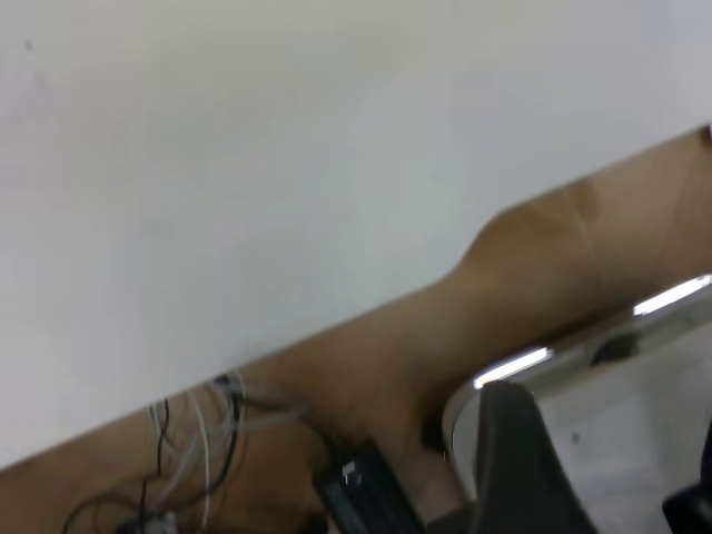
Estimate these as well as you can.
Estimate how far from the lens the spot at pixel (x=692, y=71) is. Report lengths in mm. Just the number.
436
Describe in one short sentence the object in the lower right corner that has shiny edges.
It is a pale grey or white object with a rounded corner and a shiny metallic-looking rim.
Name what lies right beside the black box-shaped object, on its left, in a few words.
tangled black and white cables
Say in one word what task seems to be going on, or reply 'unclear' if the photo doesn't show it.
unclear
how far behind the spot at pixel (x=137, y=388), depth-wise, is the brown floor @ (x=535, y=278) in mm? Just the number.
107
